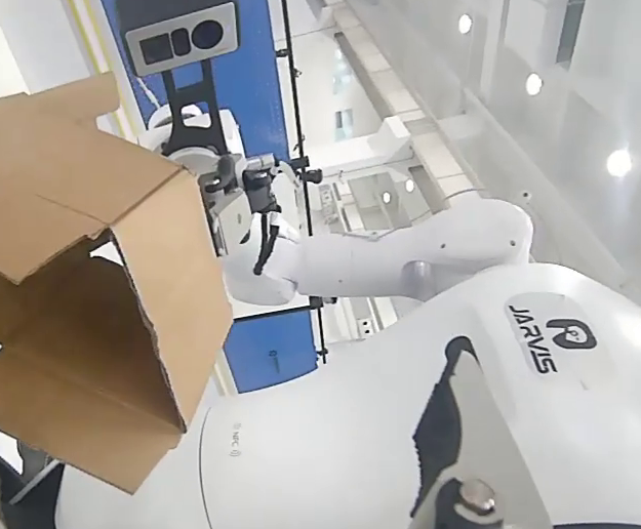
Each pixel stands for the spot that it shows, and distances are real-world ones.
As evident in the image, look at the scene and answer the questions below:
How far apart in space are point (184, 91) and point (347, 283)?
0.326m

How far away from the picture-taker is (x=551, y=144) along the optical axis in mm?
5692

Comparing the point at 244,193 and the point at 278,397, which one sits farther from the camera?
the point at 278,397

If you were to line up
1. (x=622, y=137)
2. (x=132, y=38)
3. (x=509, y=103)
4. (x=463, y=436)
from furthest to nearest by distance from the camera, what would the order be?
(x=509, y=103) > (x=622, y=137) > (x=132, y=38) > (x=463, y=436)

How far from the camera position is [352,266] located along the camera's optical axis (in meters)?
0.597

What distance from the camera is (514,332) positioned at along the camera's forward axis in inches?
16.60

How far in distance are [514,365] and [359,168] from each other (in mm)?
6131

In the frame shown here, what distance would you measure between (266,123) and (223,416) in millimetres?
3140

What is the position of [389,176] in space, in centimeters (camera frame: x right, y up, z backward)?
(81.1, 105.8, -656.1)

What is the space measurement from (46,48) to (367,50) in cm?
510.5

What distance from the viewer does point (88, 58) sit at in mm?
2734

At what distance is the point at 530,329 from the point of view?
42.2 centimetres

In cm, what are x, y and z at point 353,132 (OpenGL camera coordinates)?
(36.6, 156.8, -638.6)

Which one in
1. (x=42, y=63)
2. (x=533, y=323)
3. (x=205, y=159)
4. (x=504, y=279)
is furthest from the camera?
(x=42, y=63)

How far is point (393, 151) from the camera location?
6414 millimetres

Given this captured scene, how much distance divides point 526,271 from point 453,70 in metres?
6.845

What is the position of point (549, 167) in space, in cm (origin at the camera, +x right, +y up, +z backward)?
(228.9, 96.1, -574.1)

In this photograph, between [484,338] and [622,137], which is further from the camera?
[622,137]

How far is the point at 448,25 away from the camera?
6.558 meters

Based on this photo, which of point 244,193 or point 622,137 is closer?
point 244,193

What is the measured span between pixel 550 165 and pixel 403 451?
588.4cm

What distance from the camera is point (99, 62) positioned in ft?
9.403

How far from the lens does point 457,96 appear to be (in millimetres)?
6737
